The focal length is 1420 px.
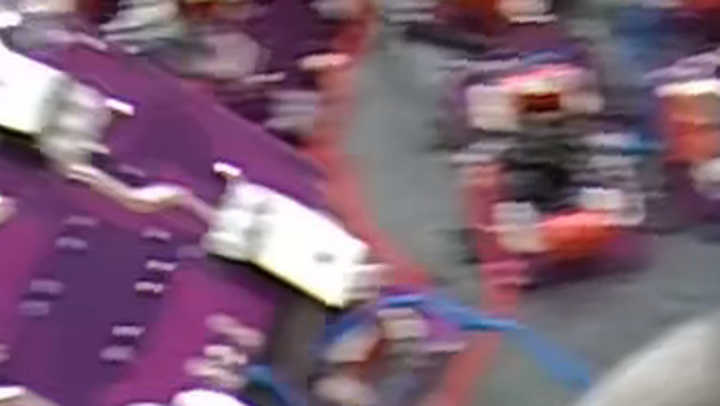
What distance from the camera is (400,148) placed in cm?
59.5

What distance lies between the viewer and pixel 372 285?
53.9 cm

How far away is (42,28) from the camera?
1.978 feet

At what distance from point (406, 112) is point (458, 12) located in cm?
4.6

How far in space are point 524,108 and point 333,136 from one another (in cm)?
7.7

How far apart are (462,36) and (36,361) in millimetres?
362

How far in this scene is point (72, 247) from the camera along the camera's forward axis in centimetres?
26.8

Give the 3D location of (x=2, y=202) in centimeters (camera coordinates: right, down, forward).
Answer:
(-6.8, 0.0, 26.6)

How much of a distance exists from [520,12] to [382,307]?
144 mm

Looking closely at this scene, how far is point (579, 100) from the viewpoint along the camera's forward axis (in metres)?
0.573

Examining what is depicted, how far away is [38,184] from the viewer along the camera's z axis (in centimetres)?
26.9

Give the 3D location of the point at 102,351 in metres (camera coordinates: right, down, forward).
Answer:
(-0.048, 0.028, 0.262)

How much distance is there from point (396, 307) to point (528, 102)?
10.2 cm

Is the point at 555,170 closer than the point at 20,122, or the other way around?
the point at 20,122

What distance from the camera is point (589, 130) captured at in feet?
1.881

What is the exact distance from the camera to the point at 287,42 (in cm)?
58.0

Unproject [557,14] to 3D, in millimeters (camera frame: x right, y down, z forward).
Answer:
(82, -78, 598)

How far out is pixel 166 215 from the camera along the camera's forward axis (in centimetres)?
27.9

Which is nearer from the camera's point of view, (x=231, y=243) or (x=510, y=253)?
(x=231, y=243)

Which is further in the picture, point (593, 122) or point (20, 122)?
point (593, 122)

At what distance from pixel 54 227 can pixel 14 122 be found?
2.1 centimetres
